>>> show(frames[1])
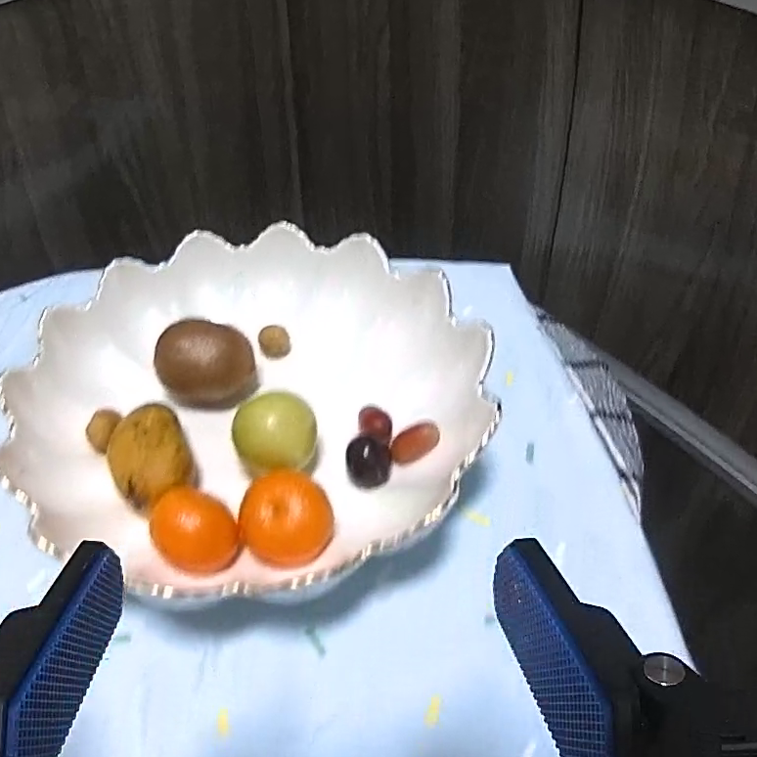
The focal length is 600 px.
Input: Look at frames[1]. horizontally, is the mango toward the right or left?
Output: Left
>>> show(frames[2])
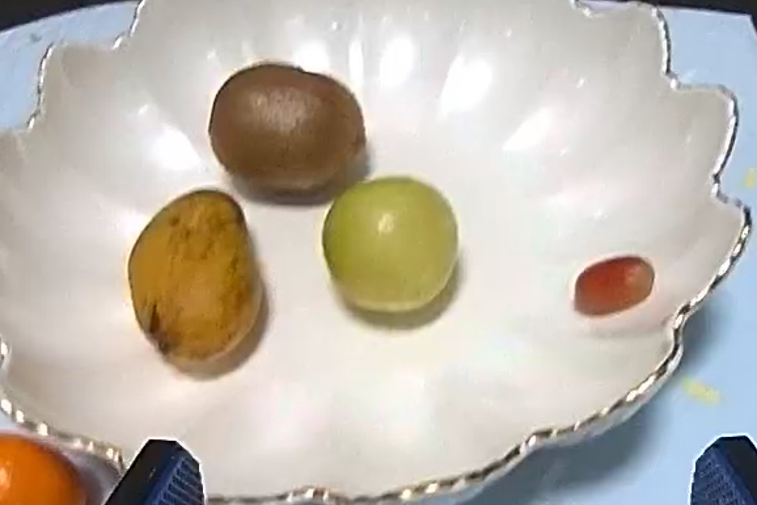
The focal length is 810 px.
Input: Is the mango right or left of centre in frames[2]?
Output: Left
